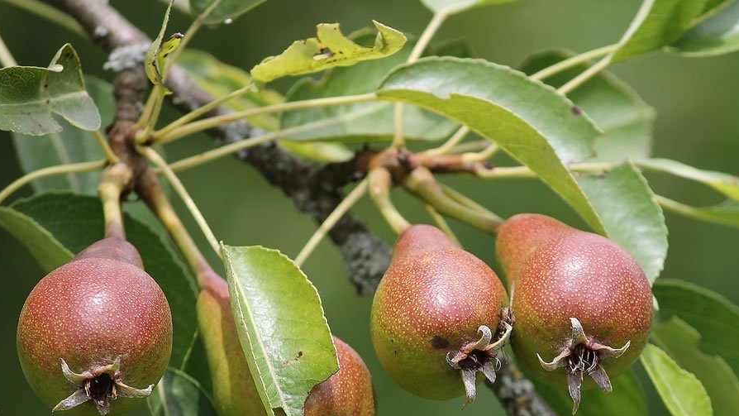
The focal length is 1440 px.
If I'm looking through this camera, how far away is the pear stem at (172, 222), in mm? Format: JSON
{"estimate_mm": 391}
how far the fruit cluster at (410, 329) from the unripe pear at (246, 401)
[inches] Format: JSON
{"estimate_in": 1.7}
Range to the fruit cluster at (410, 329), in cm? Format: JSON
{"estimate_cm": 33.4}
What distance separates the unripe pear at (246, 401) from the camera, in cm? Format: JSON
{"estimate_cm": 34.2}
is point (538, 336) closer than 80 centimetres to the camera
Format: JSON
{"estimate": true}
